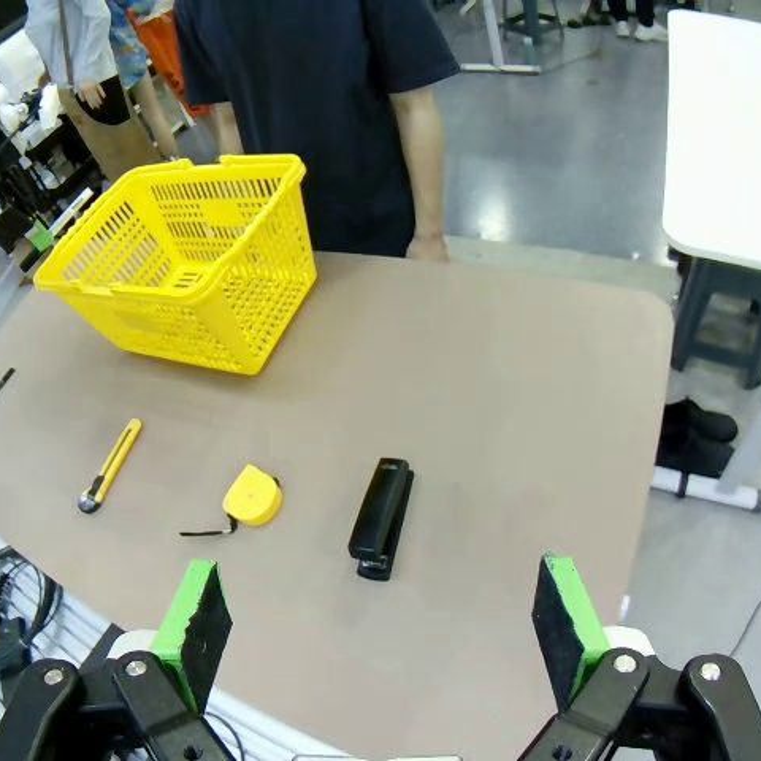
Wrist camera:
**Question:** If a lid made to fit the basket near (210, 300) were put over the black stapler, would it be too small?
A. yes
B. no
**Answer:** B. no

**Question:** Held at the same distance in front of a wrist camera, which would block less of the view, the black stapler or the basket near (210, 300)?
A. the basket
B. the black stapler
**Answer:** B. the black stapler

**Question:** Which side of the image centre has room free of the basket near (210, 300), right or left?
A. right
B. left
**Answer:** A. right

